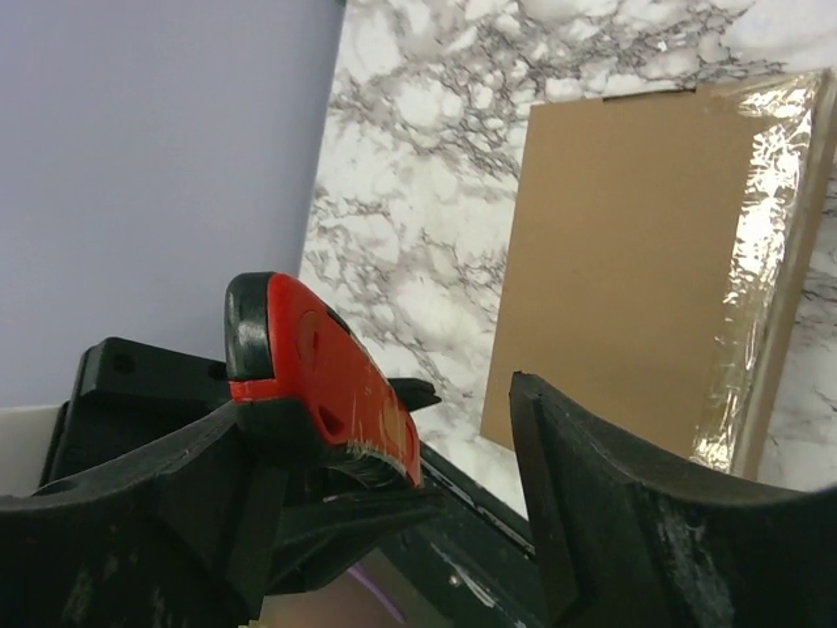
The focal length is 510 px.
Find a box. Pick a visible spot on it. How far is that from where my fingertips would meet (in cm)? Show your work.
Where the fingertips would meet: pixel (402, 385), depth ≈ 14.9 cm
Box: pixel (670, 208), depth ≈ 30.6 cm
Forward = object depth − fingertip depth = 30.6 − 14.9 = 15.7 cm
Right of the fingertips ≈ 15.5 cm
Down from the fingertips ≈ -8.5 cm
Distance = √(forward² + right² + down²) = √(15.7² + 15.5² + (-8.5)²) = 23.6 cm
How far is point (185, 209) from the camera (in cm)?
68.6
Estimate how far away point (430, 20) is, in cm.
55.5
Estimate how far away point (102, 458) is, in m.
0.176
